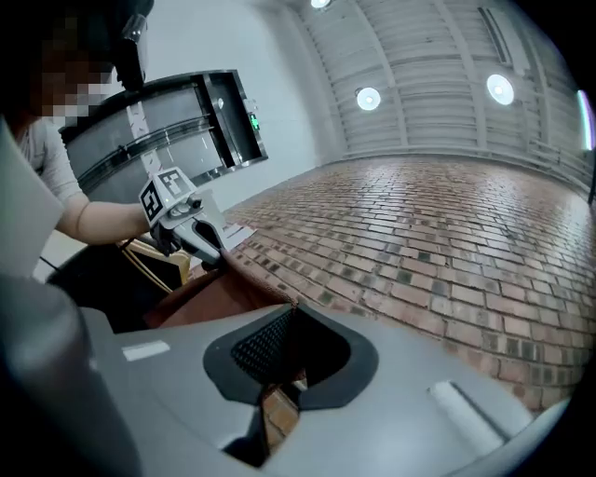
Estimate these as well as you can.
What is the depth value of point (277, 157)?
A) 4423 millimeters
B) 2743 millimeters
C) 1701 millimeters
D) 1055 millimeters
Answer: B)
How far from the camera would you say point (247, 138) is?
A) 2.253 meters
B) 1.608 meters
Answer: A)
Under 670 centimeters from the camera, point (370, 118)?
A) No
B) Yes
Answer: B)
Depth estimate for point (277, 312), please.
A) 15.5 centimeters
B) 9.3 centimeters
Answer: B)
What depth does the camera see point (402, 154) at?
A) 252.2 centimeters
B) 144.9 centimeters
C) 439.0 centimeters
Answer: A)
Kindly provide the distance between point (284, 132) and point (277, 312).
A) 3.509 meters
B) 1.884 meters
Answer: A)
